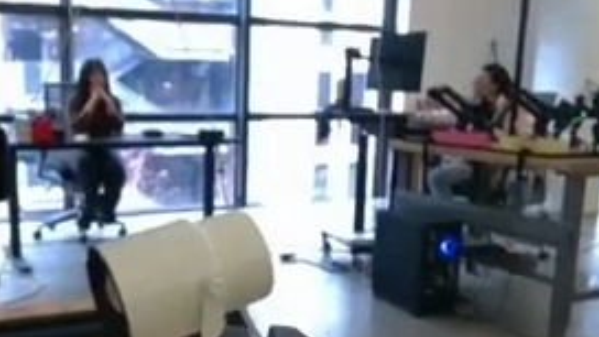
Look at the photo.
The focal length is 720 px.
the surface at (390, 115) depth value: 3.99 m
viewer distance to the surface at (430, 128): 4.00 m
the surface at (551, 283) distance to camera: 3.23 m
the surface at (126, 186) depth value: 4.48 m
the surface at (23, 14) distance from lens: 4.15 m
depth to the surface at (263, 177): 4.98 m
